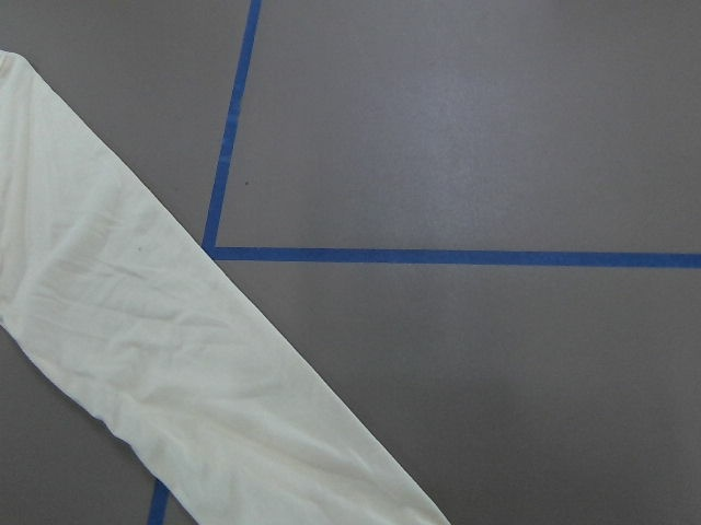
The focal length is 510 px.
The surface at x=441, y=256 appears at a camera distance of 337 millimeters.
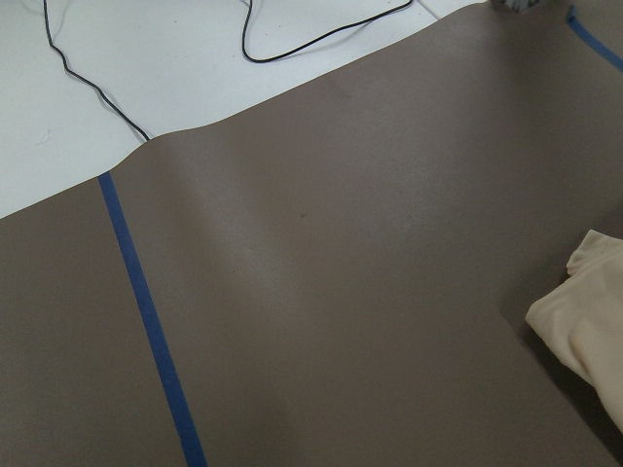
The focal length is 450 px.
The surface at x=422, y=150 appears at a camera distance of 334 millimeters.
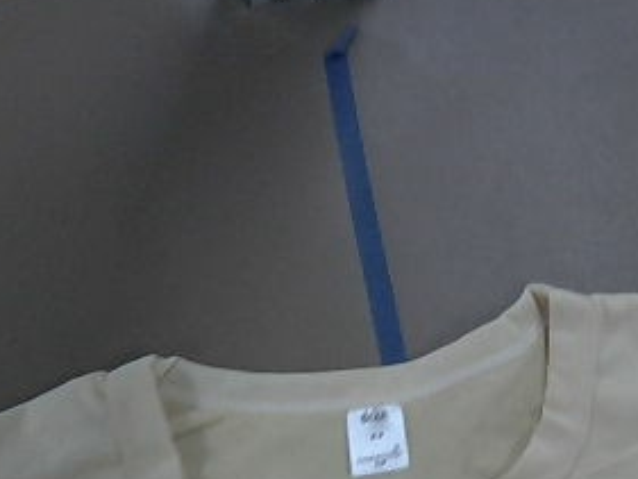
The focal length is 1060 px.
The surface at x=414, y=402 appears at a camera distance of 388 millimeters.
